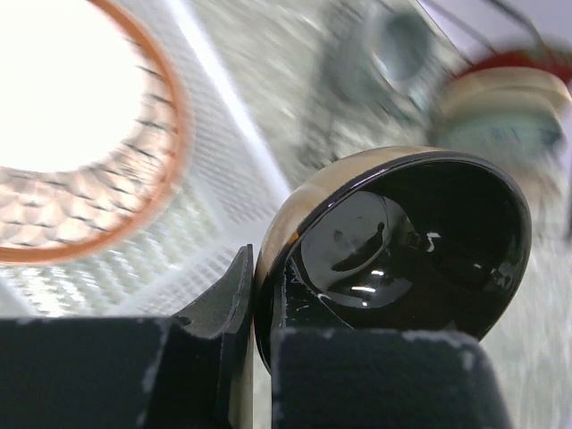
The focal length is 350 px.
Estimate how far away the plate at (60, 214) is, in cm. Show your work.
True size ≈ 18.3 cm
Edge pixels: (42, 262), (158, 45)
Size in the image = √((158 - 42)² + (262 - 45)²) = 246 px
Distance from the camera = focal length · true size / size in the image = 350 · 18.3 / 246 = 26.0 cm
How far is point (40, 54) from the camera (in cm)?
20.7
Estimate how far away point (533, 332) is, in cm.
62.1
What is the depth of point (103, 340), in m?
0.033
